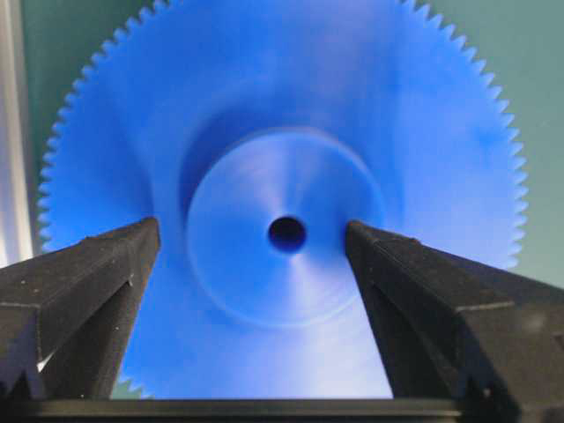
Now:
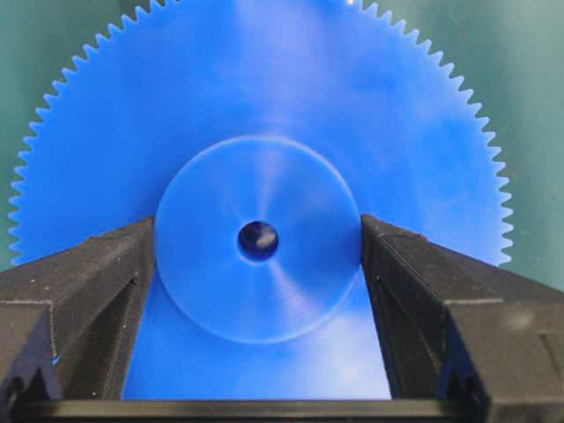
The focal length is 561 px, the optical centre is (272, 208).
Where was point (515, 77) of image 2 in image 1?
out of view
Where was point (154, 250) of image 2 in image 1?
moved
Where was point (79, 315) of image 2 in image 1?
on the gripper
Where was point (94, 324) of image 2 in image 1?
on the gripper
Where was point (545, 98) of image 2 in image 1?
out of view
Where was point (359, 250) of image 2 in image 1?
moved
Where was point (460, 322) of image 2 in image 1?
on the gripper
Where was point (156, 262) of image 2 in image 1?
moved
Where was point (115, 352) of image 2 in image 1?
on the gripper
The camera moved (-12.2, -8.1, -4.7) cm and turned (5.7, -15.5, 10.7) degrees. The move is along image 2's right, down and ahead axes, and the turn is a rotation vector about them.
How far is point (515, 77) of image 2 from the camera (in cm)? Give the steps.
Same point in image 1: out of view, so can't triangulate
Depth ≈ 23.8 cm
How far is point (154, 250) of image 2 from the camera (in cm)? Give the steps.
Same point in image 1: it moved, so can't triangulate
Depth ≈ 15.9 cm
